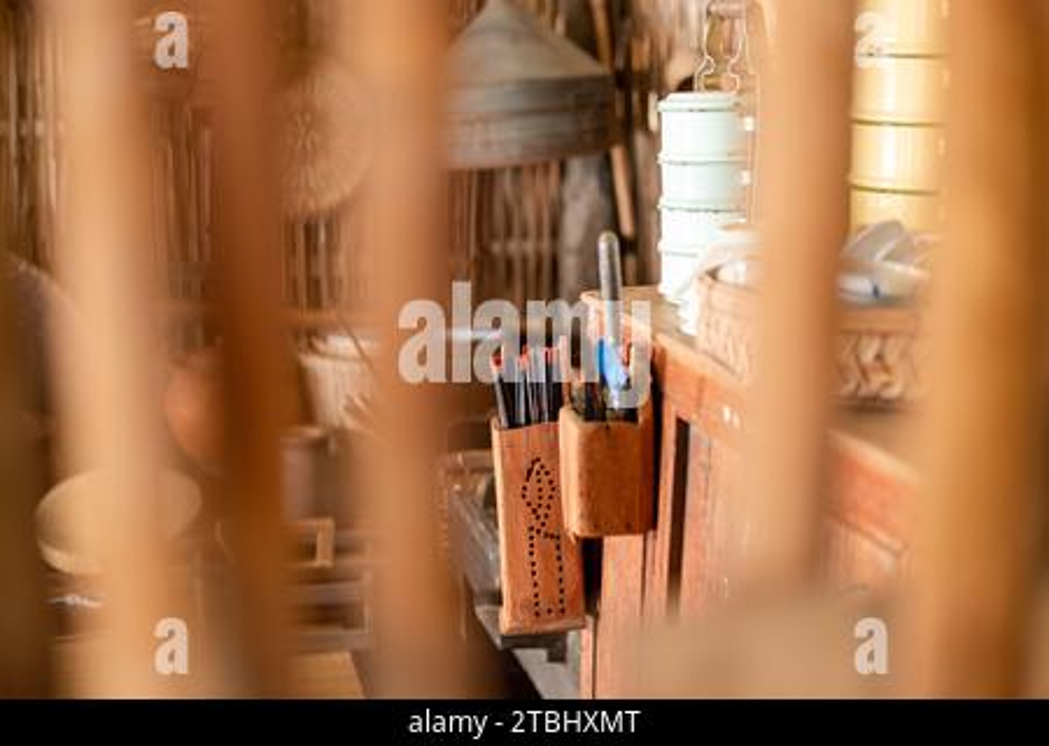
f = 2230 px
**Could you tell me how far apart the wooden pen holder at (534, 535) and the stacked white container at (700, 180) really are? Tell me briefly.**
Roughly 1.6 feet.

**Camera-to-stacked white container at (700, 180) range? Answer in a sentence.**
I'd say 8.7 feet.

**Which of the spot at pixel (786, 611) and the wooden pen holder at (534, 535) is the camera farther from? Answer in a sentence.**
The wooden pen holder at (534, 535) is the more distant one.

